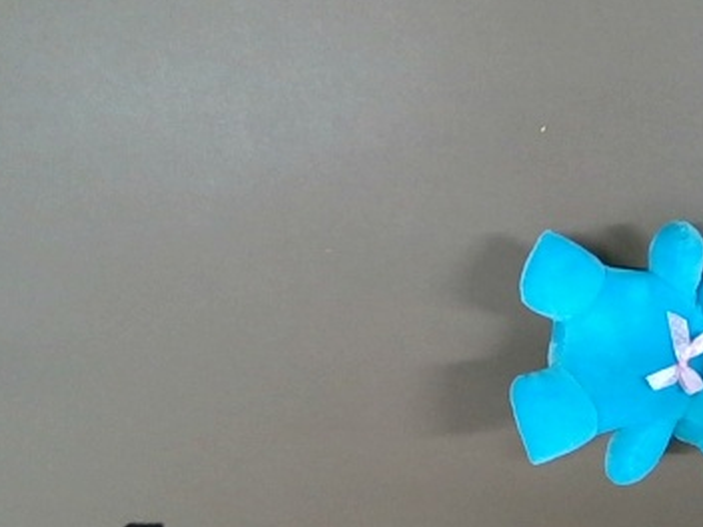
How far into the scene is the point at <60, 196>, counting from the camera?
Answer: Approximately 0.578 m
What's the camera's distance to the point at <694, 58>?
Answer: Approximately 0.490 m
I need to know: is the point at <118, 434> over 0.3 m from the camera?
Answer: Yes
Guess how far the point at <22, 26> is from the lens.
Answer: Approximately 0.564 m
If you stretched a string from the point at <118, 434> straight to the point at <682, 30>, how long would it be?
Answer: Approximately 0.492 m
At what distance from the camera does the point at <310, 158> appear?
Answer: Approximately 0.544 m
